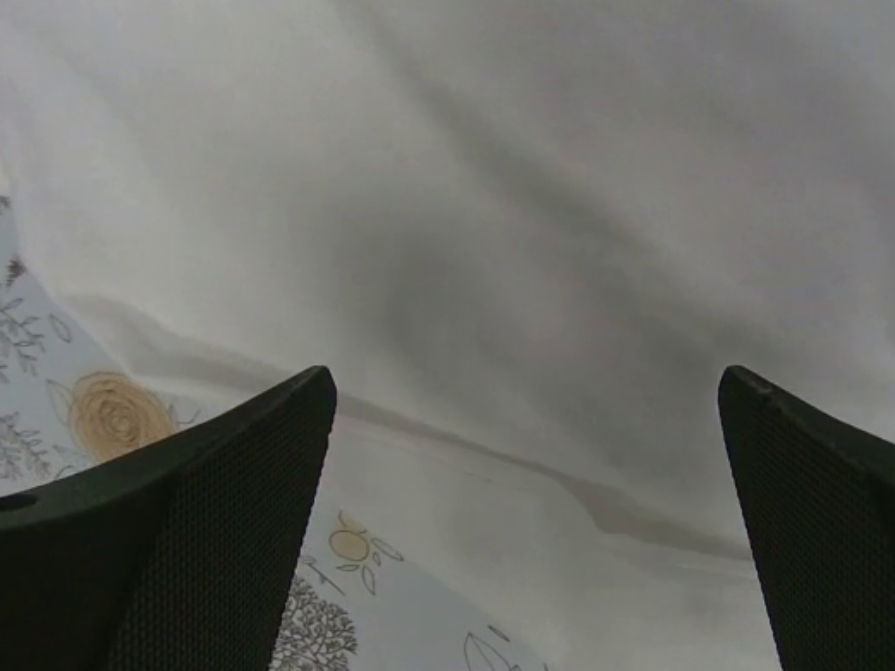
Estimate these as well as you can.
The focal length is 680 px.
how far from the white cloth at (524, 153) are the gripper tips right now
5.2 centimeters

